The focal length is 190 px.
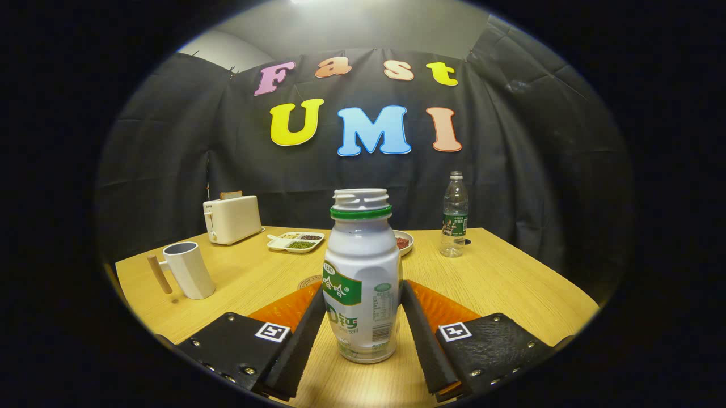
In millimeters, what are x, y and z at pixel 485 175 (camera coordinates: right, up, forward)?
(631, 217, 839)

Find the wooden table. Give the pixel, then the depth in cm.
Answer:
(498, 277), 28.5 cm

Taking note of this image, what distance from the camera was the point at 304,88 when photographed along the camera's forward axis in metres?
0.910

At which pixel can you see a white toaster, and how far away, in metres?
[232,218], 0.564 metres

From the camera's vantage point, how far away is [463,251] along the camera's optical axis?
0.452m

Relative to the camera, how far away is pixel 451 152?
86.7cm

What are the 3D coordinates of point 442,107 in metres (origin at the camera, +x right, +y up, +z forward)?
(0.425, 0.674, 0.834)

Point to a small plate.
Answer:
[404,242]

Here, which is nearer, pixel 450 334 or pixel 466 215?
pixel 450 334

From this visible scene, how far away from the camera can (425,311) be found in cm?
9.3

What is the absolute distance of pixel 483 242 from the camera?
49.4 cm

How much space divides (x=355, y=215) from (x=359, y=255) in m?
0.026

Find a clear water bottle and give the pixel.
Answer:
(454, 215)

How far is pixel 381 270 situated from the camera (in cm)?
10.3

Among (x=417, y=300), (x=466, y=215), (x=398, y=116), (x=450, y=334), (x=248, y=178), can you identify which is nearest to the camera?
(x=450, y=334)

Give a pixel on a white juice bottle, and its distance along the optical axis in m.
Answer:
(363, 255), 0.101 m

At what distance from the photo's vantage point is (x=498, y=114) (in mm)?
737

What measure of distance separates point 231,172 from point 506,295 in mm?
1541

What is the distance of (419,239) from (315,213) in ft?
1.999

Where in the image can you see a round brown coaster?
[308,281]

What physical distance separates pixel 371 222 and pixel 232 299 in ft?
1.059

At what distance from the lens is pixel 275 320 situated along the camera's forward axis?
77 mm

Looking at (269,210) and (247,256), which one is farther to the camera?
(269,210)
